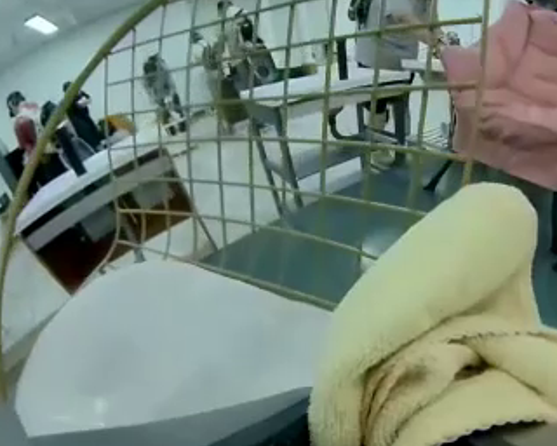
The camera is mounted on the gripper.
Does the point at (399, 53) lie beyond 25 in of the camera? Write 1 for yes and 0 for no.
1

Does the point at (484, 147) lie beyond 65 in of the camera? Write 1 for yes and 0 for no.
0

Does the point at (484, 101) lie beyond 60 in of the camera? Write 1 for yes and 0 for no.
0

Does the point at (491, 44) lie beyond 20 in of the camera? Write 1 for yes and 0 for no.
1

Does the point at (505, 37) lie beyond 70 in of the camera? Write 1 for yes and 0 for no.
0

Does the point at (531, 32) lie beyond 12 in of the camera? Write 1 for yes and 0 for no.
1

